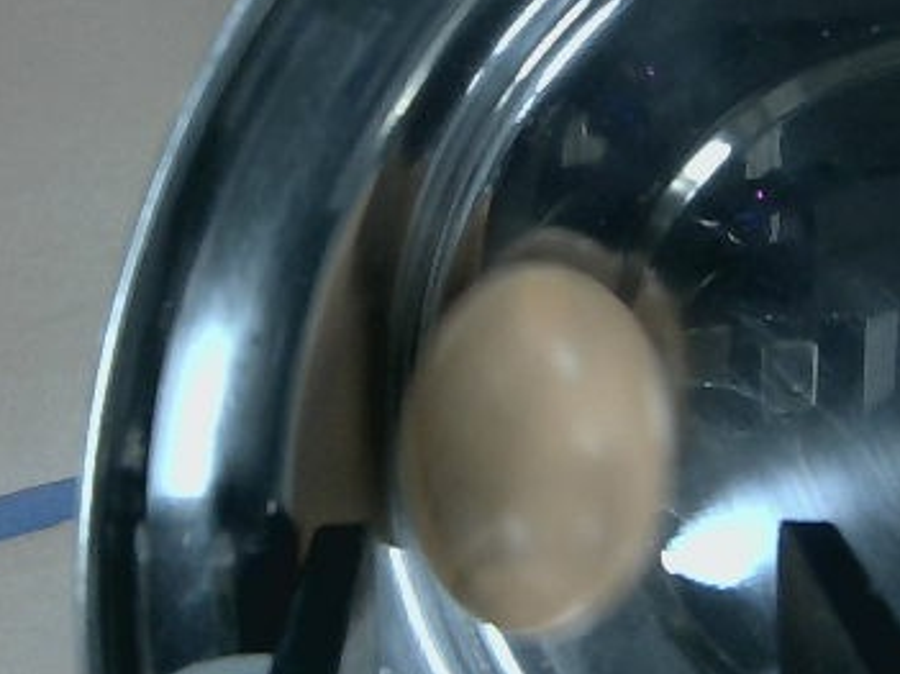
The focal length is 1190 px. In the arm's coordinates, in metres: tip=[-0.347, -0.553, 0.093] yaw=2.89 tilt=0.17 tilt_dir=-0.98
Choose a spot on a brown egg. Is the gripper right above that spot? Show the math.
Brown egg: pixel (534, 413)
Spot straight below the gripper: (575, 552)
Offset right in the image ≈ -0.005 m
Offset up in the image ≈ 0.020 m
Image right, in the arm's axes = (cos(yaw), sin(yaw)) = (cos(2.89), sin(2.89)) = (-0.969, 0.249)
Image up, in the arm's axes = (-sin(yaw), cos(yaw)) = (-0.249, -0.969)
Move = offset right × image right + offset up × image up = -0.005 × (-0.969, 0.249) + 0.020 × (-0.249, -0.969) = (0.000, -0.021) m
New position = tip + move = (-0.347, -0.553) + (0.000, -0.021) = (-0.347, -0.574) m
Length of the move = √(0.000² + (-0.021)²) = 0.021 m
Lined up (within 0.02 m)? 0.021 ≥ 0.02, so no
